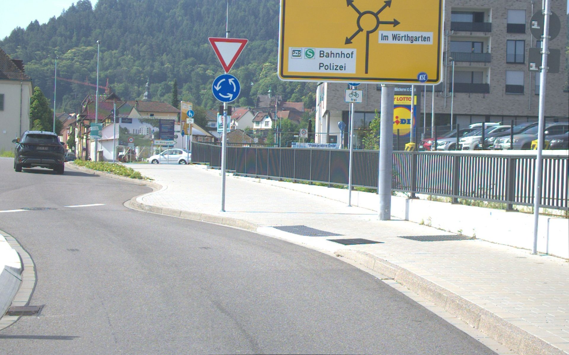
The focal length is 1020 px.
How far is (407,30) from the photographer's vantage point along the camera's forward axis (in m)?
19.2

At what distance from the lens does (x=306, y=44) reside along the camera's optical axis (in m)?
19.4

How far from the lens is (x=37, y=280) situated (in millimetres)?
11353

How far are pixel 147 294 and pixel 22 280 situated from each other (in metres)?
1.70

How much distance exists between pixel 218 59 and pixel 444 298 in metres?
12.3

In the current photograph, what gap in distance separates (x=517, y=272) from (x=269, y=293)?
9.60 feet

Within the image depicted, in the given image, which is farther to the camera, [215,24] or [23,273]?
[215,24]

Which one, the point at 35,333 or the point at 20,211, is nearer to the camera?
the point at 35,333

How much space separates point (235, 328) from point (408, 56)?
38.4 ft

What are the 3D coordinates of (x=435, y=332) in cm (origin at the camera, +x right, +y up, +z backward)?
(125, -130, -833)

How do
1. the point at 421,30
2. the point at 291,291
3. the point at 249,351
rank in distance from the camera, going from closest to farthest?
the point at 249,351, the point at 291,291, the point at 421,30

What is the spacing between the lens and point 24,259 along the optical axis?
12822mm

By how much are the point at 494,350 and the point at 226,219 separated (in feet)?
40.4

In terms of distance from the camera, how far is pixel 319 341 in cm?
787

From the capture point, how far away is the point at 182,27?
2083 cm

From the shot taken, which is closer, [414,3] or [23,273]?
[23,273]

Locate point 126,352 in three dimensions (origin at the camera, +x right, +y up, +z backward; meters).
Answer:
(-1.16, -1.32, -7.50)

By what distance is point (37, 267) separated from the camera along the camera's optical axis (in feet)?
40.5

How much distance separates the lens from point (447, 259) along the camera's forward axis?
12421mm

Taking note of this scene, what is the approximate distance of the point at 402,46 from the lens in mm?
19223

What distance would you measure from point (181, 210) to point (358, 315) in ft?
42.1

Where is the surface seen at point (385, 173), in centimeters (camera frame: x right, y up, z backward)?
(228, 1, -2257)

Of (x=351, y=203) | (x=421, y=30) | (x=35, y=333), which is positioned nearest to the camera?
(x=35, y=333)
